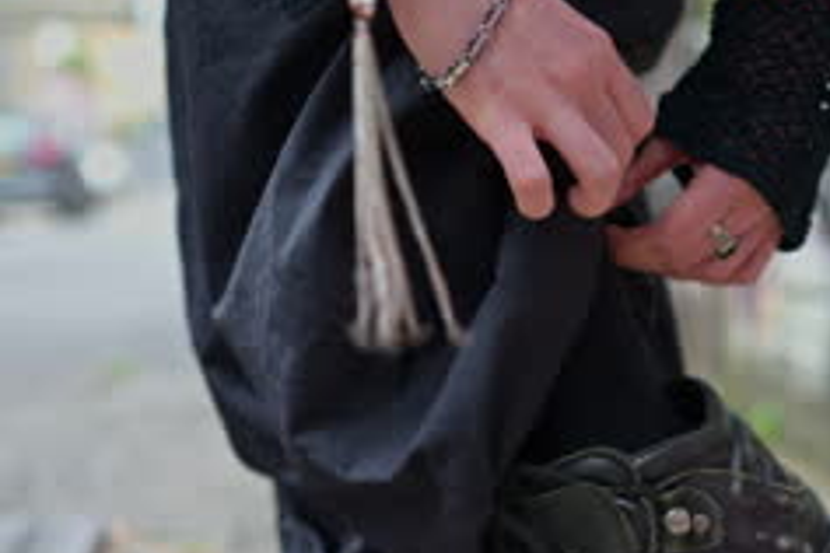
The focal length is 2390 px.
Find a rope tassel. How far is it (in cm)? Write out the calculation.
Pixel: (379, 218)
Edge pixels: (358, 12), (404, 348)
Size in the image = √((404 − 358)² + (348 − 12)²) = 339 px
True size ≈ 13.1 cm
Depth = focal length × true size ÷ size in the image = 2390 × 13.1 ÷ 339 = 92.4 cm
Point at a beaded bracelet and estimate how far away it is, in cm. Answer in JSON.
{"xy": [481, 29], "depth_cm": 94.6}
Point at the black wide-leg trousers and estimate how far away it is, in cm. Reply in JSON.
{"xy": [295, 299], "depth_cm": 99.8}
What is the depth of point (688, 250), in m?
1.041
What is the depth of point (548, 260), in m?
0.986
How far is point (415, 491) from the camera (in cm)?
101.0
